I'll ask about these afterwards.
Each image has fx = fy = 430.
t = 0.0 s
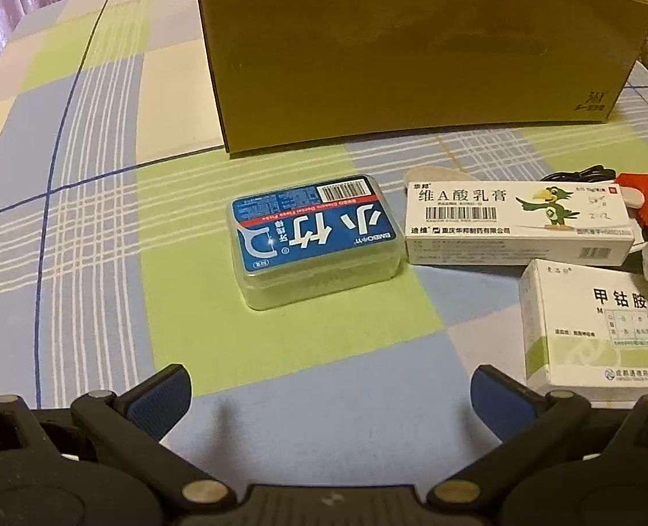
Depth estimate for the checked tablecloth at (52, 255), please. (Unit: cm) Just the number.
23.6
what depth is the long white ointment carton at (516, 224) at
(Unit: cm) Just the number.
20.4
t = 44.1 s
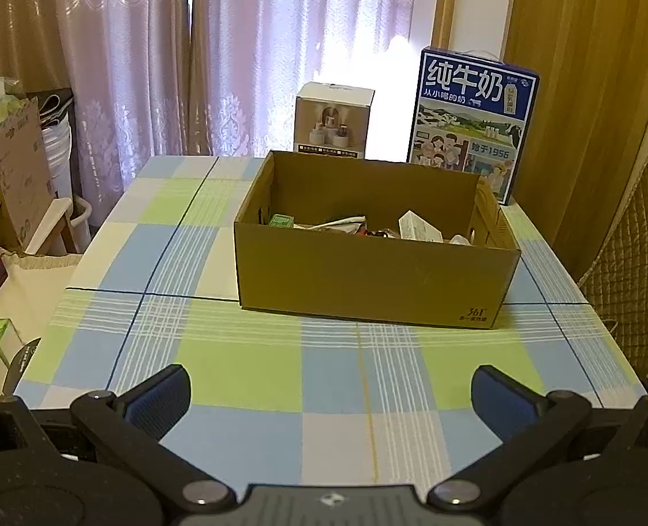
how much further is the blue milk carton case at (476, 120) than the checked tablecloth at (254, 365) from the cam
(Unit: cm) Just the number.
27.4
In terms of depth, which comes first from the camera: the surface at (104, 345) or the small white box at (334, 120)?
surface at (104, 345)
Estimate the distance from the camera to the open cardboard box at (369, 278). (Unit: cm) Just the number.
49.8
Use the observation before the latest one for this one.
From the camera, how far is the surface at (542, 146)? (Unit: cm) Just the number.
30.3
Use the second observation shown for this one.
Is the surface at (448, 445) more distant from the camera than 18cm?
Yes.
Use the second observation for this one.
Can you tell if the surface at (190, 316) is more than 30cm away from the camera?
Yes.
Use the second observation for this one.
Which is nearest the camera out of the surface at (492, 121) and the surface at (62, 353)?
surface at (62, 353)
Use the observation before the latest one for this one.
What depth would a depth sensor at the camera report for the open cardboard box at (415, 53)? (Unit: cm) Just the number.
24.6
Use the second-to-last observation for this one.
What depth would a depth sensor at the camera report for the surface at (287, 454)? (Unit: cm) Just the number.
18.0
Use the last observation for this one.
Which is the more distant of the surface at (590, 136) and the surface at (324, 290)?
surface at (590, 136)
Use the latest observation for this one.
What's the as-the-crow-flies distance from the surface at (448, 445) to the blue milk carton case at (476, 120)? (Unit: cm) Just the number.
59.0
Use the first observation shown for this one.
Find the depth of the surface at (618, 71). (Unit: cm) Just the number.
26.7
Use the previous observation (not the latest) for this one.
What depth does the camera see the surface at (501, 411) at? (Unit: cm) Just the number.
11.1
